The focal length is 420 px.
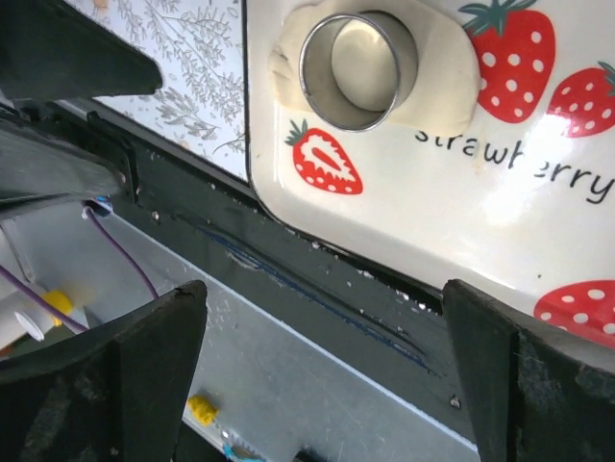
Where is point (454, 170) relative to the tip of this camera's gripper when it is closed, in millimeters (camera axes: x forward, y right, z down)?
(100, 83, -57)

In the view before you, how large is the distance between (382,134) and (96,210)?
425mm

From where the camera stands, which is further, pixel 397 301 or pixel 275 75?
pixel 397 301

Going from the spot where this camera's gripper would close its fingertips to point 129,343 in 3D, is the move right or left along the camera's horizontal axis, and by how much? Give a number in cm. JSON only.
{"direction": "left", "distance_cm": 4.5}

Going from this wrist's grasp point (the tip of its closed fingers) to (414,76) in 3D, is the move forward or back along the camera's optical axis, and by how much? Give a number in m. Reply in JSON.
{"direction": "forward", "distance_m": 0.079}

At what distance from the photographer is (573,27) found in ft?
0.602

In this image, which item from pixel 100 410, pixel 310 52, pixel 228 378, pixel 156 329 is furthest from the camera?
pixel 228 378

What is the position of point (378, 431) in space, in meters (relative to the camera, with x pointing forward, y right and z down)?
(0.437, 0.076, 0.214)

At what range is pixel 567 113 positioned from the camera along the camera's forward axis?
0.201m

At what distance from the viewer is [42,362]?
7.7 cm

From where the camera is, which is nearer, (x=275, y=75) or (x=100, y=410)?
(x=100, y=410)

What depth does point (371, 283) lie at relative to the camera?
0.337 meters

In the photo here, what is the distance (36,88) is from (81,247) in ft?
1.637

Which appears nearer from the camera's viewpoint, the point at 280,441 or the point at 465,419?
the point at 465,419

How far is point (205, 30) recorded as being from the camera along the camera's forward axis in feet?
1.002

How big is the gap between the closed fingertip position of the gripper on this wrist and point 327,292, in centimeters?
22.7

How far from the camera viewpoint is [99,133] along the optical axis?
1.450ft

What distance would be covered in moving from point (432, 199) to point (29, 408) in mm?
243

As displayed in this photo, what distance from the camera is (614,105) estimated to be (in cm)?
18.8

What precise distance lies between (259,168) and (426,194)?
5.18 inches

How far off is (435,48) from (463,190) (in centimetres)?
8.4

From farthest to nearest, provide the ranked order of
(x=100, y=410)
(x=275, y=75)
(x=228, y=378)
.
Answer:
(x=228, y=378)
(x=275, y=75)
(x=100, y=410)

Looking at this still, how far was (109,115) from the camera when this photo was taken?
1.413 ft

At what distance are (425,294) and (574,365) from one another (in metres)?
0.246

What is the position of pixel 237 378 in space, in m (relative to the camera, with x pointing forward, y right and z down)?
(0.561, -0.093, 0.198)

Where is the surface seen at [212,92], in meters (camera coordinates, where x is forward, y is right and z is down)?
(0.332, -0.074, -0.109)

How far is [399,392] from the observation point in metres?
0.382
